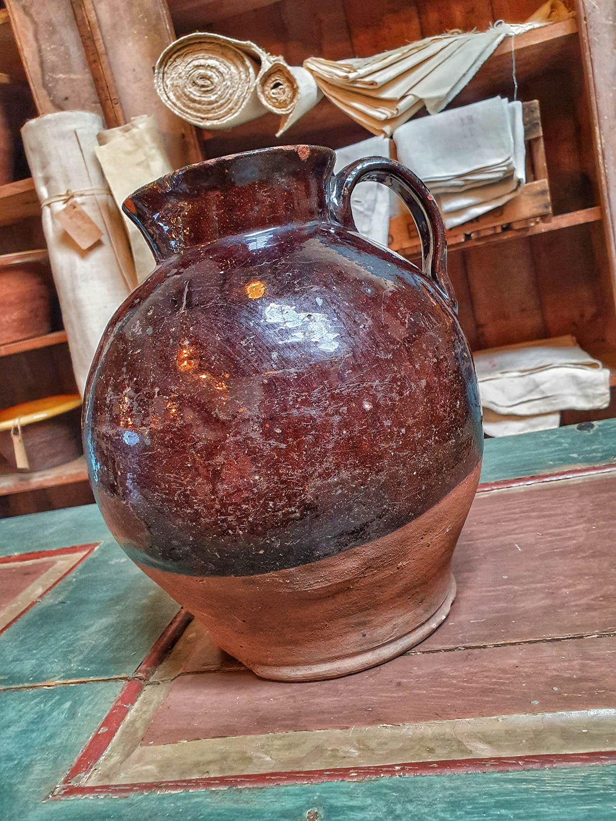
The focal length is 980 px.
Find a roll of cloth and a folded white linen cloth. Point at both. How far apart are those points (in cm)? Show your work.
Roll of cloth: pixel (68, 261), depth ≈ 181.7 cm
Folded white linen cloth: pixel (409, 75), depth ≈ 164.6 cm
Gap across the image ≈ 67.9 cm
Depth gap = 181.7 - 164.6 = 17.1 cm
Distance = sqrt(gap across the image^2 + depth gap^2) = sqrt(67.9^2 + 17.1^2) = 70.0 cm
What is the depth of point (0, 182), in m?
1.94
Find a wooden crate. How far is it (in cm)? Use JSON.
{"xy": [501, 215], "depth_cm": 169.6}
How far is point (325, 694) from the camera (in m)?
1.03
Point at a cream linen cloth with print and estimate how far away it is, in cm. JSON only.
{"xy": [467, 156], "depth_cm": 165.7}
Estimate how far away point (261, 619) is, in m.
1.02
